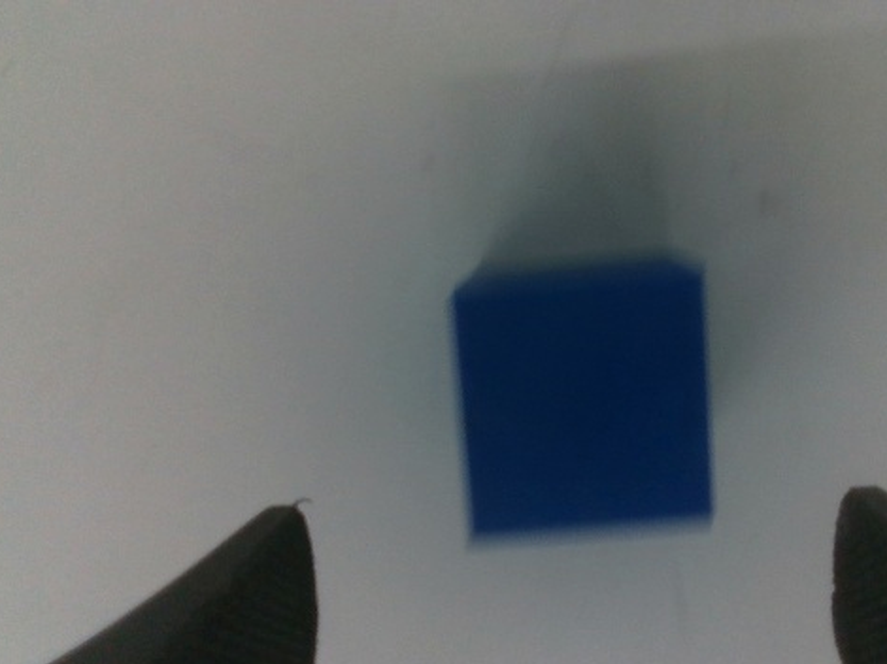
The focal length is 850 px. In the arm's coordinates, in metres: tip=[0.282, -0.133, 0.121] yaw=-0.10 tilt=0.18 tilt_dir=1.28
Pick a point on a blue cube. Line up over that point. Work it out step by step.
Blue cube: pixel (578, 338)
Going straight down, the gripper lands at: (557, 440)
Offset right in the picture: about 0.005 m
Offset up in the picture: about 0.021 m
Picture right, in the arm's axes = (cos(yaw), sin(yaw)) = (cos(-0.10), sin(-0.10)) = (0.995, -0.100)
Picture up, in the arm's axes = (-sin(yaw), cos(yaw)) = (0.100, 0.995)
Move = offset right * picture right + offset up * picture up = 0.005 * (0.995, -0.100) + 0.021 * (0.100, 0.995) = (0.007, 0.020) m
Target = tip + move = (0.282, -0.133) + (0.007, 0.020) = (0.289, -0.113) m
Distance to move = sqrt(0.007^2 + 0.020^2) = 0.021 m
Lined up already (within 0.02 m)? 0.021 >= 0.02, so no
